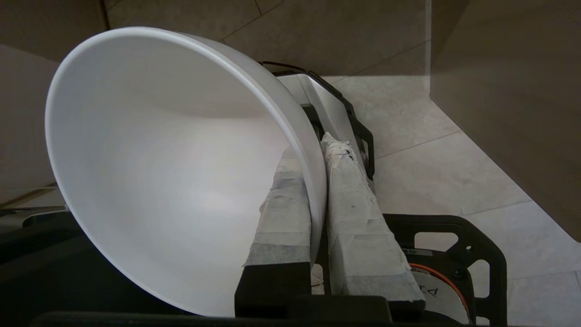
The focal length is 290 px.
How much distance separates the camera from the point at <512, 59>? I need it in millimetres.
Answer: 367 mm
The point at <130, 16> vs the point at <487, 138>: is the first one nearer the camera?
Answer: no
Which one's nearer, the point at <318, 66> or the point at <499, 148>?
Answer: the point at <499, 148>
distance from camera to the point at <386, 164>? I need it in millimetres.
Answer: 1165 mm
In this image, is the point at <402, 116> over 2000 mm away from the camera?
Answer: no
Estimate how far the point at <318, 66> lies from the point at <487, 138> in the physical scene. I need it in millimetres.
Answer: 743 mm
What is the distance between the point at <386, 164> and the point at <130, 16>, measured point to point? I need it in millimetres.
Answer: 1223 mm
